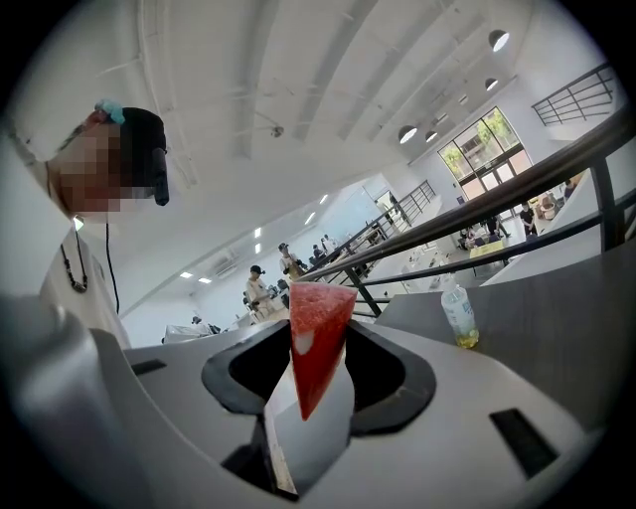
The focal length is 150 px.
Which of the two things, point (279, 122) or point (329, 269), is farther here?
point (279, 122)

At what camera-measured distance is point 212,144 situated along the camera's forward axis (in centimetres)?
180.6

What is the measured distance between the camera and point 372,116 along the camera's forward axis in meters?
3.156

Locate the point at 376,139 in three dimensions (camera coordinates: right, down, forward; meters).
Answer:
(1.915, -3.706, 4.218)

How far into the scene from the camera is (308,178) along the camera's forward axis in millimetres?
3099

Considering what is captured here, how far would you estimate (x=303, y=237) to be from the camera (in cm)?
636.6

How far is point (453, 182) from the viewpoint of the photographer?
4.442m

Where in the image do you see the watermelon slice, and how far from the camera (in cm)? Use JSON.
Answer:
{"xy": [316, 338], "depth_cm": 8.0}

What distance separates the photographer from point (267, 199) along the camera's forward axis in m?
2.636

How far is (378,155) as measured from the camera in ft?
14.338

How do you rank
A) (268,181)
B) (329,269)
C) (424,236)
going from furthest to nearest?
1. (268,181)
2. (329,269)
3. (424,236)

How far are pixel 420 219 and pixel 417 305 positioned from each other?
4.833 metres

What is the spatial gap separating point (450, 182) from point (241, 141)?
22.945ft

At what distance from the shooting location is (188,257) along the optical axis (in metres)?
1.901

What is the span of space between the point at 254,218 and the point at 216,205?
71.1cm

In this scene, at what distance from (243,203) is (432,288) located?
461.3 centimetres

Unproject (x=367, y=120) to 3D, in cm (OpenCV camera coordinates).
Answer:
(130.5, -350.4, 324.1)

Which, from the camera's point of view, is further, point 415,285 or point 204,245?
point 415,285
